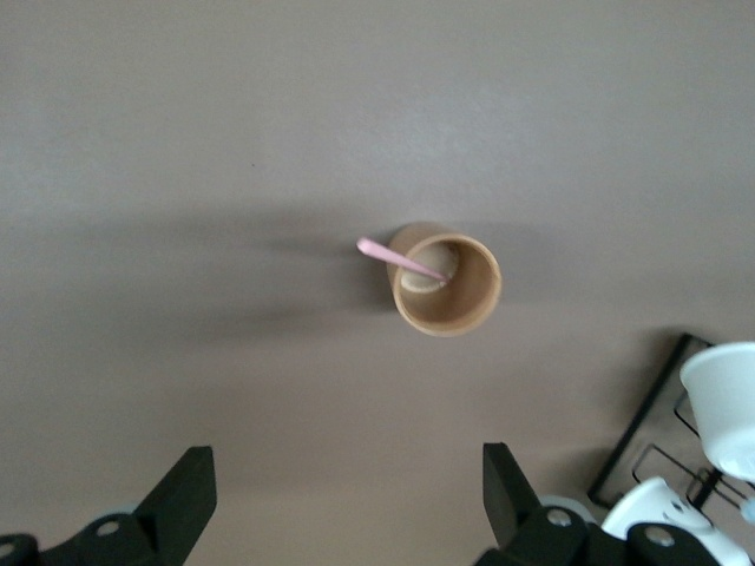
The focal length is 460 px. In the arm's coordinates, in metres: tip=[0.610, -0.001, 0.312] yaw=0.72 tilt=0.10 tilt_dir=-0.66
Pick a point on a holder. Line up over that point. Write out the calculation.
Holder: pixel (448, 282)
Spot straight below the gripper: (361, 280)
Error right in the image ≈ 0.084 m
Error up in the image ≈ 0.002 m
Image right, in the arm's axes = (cos(yaw), sin(yaw)) = (cos(0.72), sin(0.72)) = (0.752, 0.659)
Image up, in the arm's axes = (-sin(yaw), cos(yaw)) = (-0.659, 0.752)
Move = error right × image right + error up × image up = 0.084 × (0.752, 0.659) + 0.002 × (-0.659, 0.752) = (0.062, 0.057) m
Target = tip + move = (0.610, -0.001) + (0.062, 0.057) = (0.672, 0.056) m
Distance to move = √(0.062² + 0.057²) = 0.084 m
Lined up already (within 0.02 m)? 0.084 ≥ 0.02, so no
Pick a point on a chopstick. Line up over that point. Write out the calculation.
Chopstick: pixel (400, 261)
Spot straight below the gripper: (361, 280)
Error right in the image ≈ 0.029 m
Error up in the image ≈ 0.041 m
Image right, in the arm's axes = (cos(yaw), sin(yaw)) = (cos(0.72), sin(0.72)) = (0.752, 0.659)
Image up, in the arm's axes = (-sin(yaw), cos(yaw)) = (-0.659, 0.752)
Move = error right × image right + error up × image up = 0.029 × (0.752, 0.659) + 0.041 × (-0.659, 0.752) = (-0.005, 0.050) m
Target = tip + move = (0.610, -0.001) + (-0.005, 0.050) = (0.605, 0.049) m
Distance to move = √((-0.005)² + 0.050²) = 0.050 m
Lined up already (within 0.02 m)? 0.050 ≥ 0.02, so no
